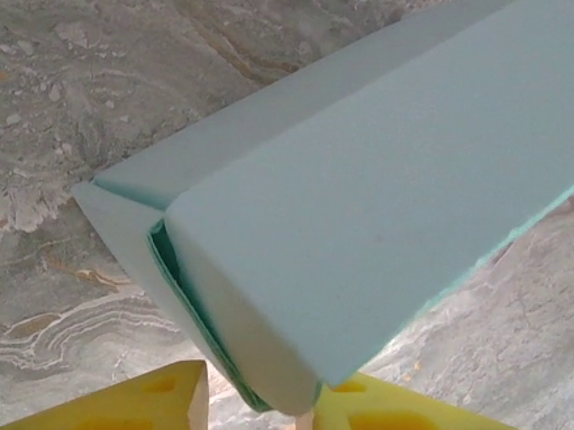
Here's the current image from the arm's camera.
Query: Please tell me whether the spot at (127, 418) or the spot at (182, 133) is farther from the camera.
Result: The spot at (182, 133).
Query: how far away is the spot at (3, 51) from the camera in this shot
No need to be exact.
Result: 0.16 meters.
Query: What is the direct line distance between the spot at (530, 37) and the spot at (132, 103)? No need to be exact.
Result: 0.13 meters.
